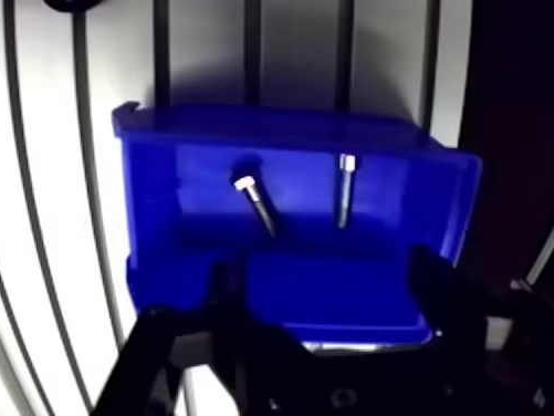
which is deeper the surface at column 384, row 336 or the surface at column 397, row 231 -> My answer is the surface at column 397, row 231.
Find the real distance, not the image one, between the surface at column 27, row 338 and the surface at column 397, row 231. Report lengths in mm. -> approx 305 millimetres
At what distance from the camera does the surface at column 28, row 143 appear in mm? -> The camera is 236 millimetres from the surface at column 28, row 143.
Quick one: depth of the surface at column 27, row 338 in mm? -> Roughly 303 millimetres.
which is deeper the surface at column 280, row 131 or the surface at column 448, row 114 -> That would be the surface at column 448, row 114.
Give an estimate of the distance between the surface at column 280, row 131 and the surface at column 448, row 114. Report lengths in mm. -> Best guess: 117 millimetres.
